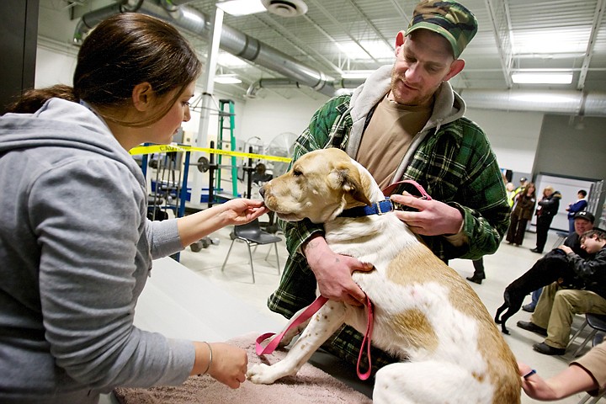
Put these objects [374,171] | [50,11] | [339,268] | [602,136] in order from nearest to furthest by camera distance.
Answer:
1. [339,268]
2. [374,171]
3. [50,11]
4. [602,136]

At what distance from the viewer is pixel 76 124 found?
0.67m

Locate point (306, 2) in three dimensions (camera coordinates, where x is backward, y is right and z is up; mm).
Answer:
(-8141, 90, 4772)

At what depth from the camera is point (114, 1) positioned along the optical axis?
7965 millimetres

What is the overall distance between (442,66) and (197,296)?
1595 millimetres

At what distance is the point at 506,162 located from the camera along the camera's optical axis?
42.4 feet

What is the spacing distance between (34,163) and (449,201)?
1.35 meters

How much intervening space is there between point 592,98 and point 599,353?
11.2 meters

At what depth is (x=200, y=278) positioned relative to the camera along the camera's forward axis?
210 cm

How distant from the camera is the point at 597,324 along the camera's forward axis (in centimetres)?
311

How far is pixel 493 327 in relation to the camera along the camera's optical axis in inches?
43.6

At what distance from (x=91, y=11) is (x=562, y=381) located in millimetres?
11386

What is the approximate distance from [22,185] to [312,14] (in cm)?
967

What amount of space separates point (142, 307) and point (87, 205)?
1183mm

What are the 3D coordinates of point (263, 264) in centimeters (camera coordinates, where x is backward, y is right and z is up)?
(-519, -60, -95)

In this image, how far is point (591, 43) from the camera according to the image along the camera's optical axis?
7.74 m

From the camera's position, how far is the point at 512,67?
420 inches

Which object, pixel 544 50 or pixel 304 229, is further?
pixel 544 50

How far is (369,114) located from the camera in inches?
57.7

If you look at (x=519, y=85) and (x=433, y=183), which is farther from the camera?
(x=519, y=85)

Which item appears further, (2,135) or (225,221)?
(225,221)

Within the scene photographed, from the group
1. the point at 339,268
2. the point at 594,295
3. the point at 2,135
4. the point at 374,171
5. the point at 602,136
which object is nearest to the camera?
the point at 2,135

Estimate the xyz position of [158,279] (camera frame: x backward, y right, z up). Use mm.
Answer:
(-2002, -847, -457)
